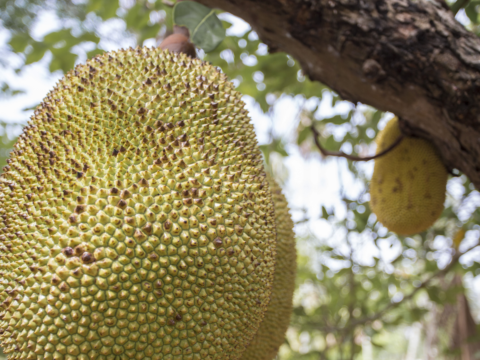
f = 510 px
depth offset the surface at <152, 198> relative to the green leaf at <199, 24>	-0.153 metres.
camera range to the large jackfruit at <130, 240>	0.493 metres.
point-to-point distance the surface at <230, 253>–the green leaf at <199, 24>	0.326 metres.
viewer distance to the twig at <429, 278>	1.103 metres.
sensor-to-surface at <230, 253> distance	0.534 metres.
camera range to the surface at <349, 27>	0.634 metres.
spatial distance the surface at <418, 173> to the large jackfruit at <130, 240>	0.498 metres.
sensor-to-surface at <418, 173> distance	0.813 metres.
